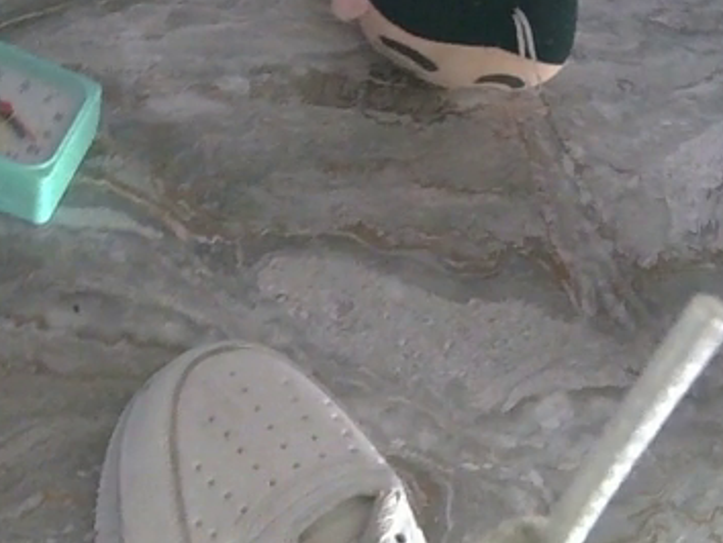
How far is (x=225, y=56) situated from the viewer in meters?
0.421

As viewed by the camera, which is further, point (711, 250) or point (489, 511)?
point (711, 250)

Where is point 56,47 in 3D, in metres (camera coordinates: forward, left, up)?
(0.388, 0.144, 0.105)

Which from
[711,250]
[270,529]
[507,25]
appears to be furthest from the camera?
[711,250]

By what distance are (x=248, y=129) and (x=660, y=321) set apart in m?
0.238

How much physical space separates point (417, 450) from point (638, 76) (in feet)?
1.096

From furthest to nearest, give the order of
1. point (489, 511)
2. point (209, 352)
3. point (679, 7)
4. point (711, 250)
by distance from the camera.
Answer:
point (679, 7) → point (711, 250) → point (489, 511) → point (209, 352)

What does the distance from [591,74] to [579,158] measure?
8.2 cm

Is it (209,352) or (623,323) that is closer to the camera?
(209,352)

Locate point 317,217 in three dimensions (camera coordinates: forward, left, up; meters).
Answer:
(0.385, 0.021, 0.025)

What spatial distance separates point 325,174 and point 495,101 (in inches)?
5.21

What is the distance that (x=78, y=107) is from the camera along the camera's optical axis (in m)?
0.339

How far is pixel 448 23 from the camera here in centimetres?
39.3

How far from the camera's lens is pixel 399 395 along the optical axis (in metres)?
0.347

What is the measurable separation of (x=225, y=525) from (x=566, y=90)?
368 millimetres

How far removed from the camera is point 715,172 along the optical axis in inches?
20.19

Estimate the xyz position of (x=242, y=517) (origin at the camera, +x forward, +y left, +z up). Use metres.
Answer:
(0.239, 0.036, -0.074)

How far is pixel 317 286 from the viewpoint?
1.193ft

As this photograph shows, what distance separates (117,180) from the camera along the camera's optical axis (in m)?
0.359

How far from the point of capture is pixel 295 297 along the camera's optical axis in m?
0.357

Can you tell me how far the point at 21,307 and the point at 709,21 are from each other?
0.540m

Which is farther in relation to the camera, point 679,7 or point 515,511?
point 679,7

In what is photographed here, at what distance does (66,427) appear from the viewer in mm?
294
